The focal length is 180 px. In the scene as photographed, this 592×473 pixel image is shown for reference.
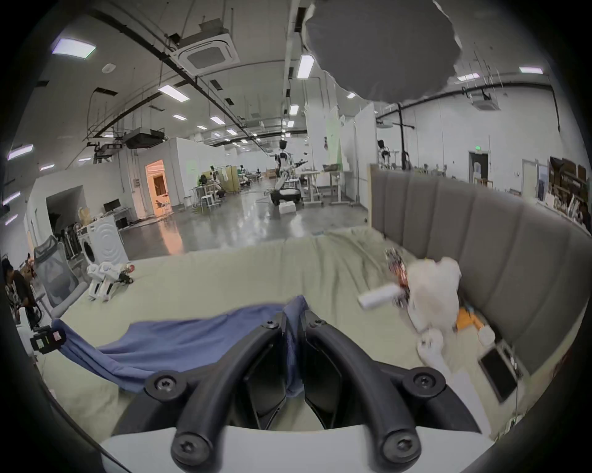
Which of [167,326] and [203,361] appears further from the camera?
[167,326]

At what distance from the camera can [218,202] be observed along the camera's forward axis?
541.0 cm

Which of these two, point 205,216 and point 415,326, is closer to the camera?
point 415,326

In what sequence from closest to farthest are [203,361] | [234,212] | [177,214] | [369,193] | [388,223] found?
[203,361] → [388,223] → [369,193] → [234,212] → [177,214]

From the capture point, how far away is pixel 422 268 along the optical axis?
391 mm

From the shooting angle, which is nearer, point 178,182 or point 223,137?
point 178,182

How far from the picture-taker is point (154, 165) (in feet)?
17.139

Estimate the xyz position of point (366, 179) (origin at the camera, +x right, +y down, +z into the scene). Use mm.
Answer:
(1207, -983, 2760)

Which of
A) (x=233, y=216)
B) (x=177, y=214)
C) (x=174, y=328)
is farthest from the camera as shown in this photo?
(x=177, y=214)

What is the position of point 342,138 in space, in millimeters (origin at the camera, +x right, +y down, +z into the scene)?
(1057, -2262, 3520)

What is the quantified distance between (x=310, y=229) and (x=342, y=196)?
2.111m

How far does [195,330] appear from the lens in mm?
420

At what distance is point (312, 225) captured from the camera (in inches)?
103.38

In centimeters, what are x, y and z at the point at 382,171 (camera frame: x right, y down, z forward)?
(44.2, -33.5, 79.4)

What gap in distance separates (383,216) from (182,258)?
1.162 meters

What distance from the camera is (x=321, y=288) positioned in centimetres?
56.8

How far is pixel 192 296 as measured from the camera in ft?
1.904

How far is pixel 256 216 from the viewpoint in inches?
137.44

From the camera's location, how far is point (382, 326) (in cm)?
38.4

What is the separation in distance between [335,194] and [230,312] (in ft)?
14.846

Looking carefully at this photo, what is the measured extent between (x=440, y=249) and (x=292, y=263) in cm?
59.1

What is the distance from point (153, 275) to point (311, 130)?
575.8cm

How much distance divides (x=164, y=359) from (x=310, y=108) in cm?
644.2
